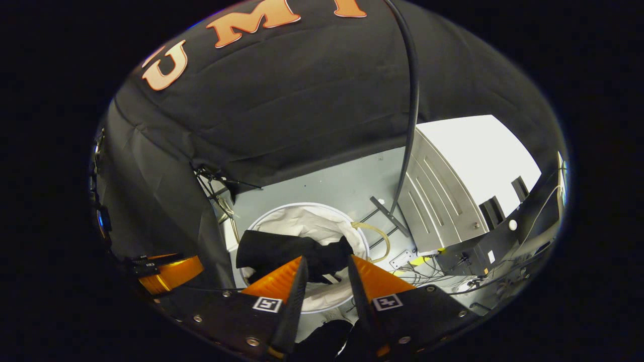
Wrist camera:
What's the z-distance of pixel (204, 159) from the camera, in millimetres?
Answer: I'd estimate 783 mm.
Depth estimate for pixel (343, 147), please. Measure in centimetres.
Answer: It's 98.7 cm away.
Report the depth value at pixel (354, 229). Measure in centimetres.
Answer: Its depth is about 44.5 cm.
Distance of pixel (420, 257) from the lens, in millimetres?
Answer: 772 mm, roughly.
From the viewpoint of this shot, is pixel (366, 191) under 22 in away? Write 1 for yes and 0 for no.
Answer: 0
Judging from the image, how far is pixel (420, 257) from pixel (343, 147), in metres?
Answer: Looks like 0.949 m.
